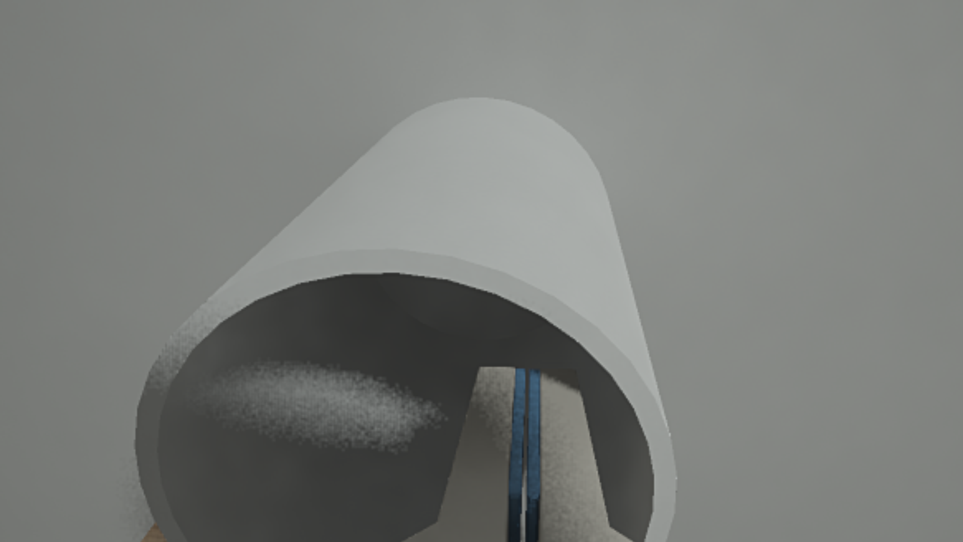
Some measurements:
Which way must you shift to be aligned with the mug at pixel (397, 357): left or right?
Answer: left
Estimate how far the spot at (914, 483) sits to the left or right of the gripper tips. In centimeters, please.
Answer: right: 13.1
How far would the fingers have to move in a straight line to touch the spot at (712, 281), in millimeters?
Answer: 110
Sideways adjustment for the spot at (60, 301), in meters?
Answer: left: 0.147
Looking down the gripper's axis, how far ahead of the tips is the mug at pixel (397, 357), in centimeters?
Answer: 6.8
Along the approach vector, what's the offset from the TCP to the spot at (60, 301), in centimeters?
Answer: 9.8
